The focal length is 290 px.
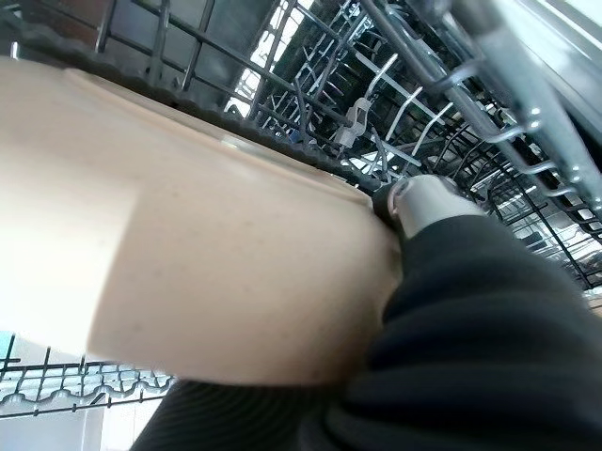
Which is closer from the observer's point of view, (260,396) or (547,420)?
(547,420)

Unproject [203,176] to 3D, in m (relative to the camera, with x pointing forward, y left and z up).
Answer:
(0.068, 0.022, 0.013)

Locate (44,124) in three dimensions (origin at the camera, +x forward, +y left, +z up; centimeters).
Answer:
(6.2, 5.4, 2.2)

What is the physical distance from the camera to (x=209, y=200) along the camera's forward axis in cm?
6.7

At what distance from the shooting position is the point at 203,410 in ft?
0.201

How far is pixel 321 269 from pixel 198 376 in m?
0.037

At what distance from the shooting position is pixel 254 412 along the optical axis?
0.200 ft

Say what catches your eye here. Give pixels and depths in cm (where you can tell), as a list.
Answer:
- cream plate (188, 244): 6.3 cm
- wire tines (376, 104)

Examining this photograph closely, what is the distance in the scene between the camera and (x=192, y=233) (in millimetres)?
64

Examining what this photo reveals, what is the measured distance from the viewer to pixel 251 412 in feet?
0.200

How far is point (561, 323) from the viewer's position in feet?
0.132

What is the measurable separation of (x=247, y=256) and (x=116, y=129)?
0.042 meters

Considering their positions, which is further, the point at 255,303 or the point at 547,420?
the point at 255,303

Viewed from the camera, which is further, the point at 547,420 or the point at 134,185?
the point at 134,185

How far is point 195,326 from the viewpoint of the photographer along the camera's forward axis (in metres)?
0.062

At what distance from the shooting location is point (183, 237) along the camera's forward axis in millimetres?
63

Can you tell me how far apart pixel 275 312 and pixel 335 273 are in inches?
0.72
